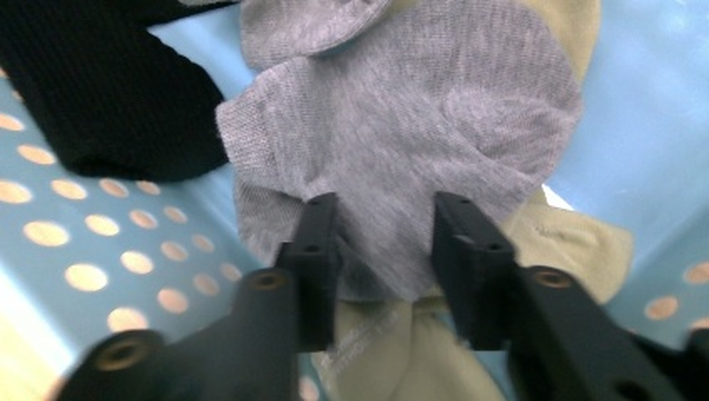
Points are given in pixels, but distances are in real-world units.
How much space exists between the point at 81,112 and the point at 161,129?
24 millimetres

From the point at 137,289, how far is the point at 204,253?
0.034 metres

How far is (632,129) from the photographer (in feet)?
0.415

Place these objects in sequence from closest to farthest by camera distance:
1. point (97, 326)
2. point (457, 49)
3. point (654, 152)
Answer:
point (97, 326) < point (457, 49) < point (654, 152)

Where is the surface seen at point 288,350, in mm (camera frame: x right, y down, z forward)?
(-9, 22, 52)

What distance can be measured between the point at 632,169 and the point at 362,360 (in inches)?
4.48

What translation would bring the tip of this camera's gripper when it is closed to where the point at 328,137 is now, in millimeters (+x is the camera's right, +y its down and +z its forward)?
(-17, -26, 3)

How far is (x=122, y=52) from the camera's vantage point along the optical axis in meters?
0.140

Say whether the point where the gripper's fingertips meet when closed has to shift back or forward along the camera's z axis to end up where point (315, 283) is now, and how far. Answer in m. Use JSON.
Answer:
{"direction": "back", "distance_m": 0.040}

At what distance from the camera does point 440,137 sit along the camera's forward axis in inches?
3.89

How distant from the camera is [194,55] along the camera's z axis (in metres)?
0.154

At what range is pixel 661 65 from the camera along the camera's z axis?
0.125 meters

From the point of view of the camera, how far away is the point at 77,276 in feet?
0.278

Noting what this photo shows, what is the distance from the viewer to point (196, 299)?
10.6 centimetres

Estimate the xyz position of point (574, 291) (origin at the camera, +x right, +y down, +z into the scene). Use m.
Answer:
(0.038, 0.016, 0.062)

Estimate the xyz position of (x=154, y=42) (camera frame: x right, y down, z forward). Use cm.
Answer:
(-8.1, -6.4, 14.6)

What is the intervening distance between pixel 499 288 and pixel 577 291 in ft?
0.044

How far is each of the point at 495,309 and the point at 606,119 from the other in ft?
0.319

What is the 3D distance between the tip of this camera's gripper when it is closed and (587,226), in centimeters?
7.1

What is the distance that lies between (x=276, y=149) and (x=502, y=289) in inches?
2.70

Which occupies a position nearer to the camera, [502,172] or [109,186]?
[502,172]

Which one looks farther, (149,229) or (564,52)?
(149,229)

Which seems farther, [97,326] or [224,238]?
[224,238]

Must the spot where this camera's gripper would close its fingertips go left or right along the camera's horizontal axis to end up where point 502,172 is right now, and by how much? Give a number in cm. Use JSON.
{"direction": "right", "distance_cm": 3.1}

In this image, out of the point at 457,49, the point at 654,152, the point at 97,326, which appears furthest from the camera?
the point at 654,152

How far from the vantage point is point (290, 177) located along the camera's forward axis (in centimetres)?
10.8

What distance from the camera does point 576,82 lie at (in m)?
0.096
